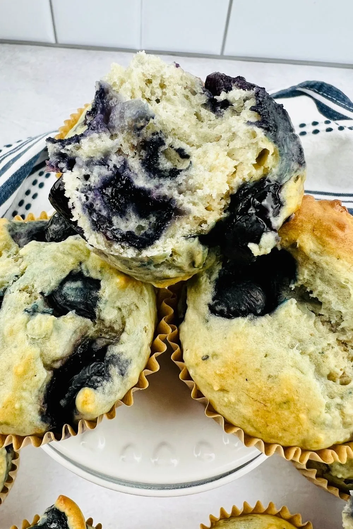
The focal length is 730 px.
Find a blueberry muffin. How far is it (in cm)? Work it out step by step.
Position in the image: (176, 171)
Opposite edges: (49, 169), (303, 164)
Apparent span = √((303 - 49)² + (169 - 164)²) = 254 px
Actual span ≈ 7.2 cm
Depth = focal length × actual span / apparent span = 730 × 7.2 / 254 = 20.7 cm
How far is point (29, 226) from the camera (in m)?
0.241
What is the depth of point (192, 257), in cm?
21.1
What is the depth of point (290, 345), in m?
0.215
